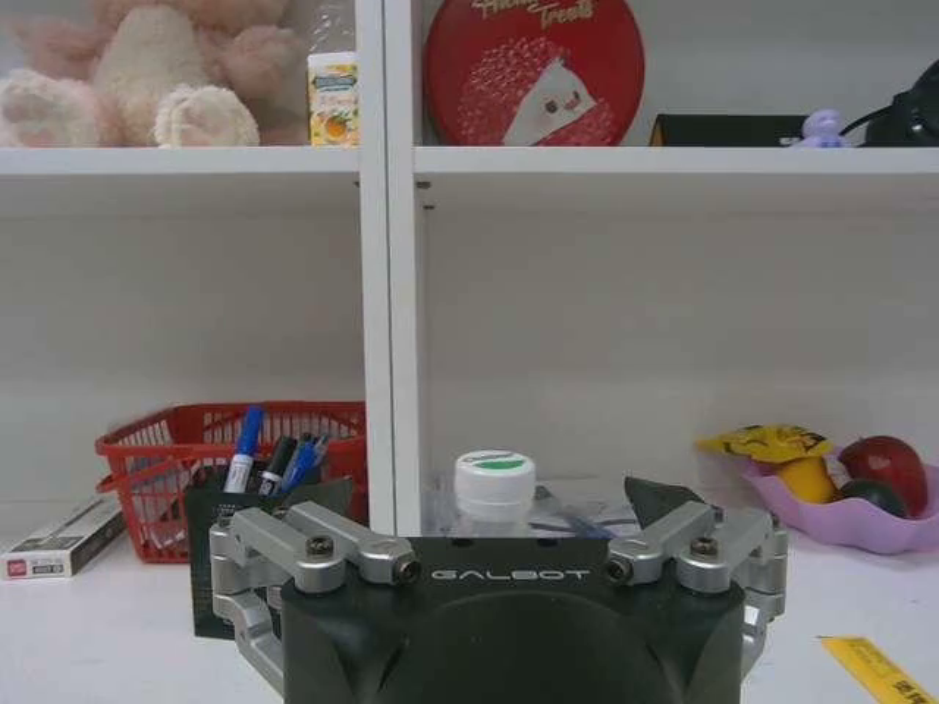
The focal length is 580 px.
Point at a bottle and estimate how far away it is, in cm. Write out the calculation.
Location: (493, 480)
Edge pixels: (454, 492), (532, 494)
Size in pixels = √((532 - 454)² + (494 - 492)²) = 78 px
Actual size ≈ 3.0 cm
Distance from the camera = focal length · actual size / size in pixels = 580 · 3.0 / 78 = 22.3 cm
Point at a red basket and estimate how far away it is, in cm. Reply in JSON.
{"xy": [200, 451], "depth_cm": 47.3}
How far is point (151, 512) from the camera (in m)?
0.500
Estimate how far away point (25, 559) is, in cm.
49.0
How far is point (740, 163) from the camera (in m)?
0.410
